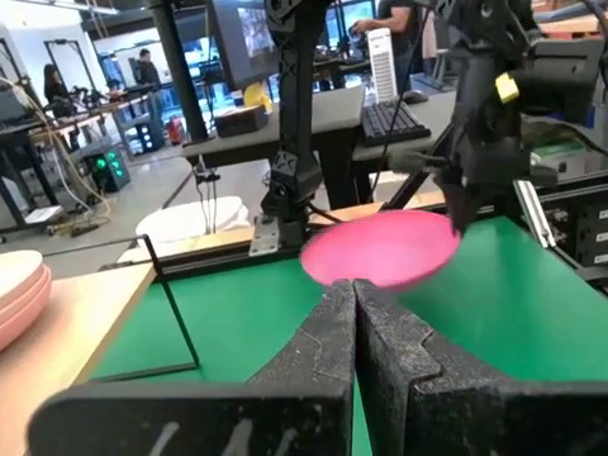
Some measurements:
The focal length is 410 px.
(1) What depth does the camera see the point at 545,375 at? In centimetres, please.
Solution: about 37.7 centimetres
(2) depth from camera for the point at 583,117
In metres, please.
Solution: about 0.380 metres
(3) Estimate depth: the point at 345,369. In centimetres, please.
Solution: about 6.2 centimetres
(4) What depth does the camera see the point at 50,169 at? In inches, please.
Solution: about 151.0 inches
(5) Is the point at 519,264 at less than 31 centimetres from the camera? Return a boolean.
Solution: false
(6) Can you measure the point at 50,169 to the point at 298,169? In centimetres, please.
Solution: about 399.7 centimetres
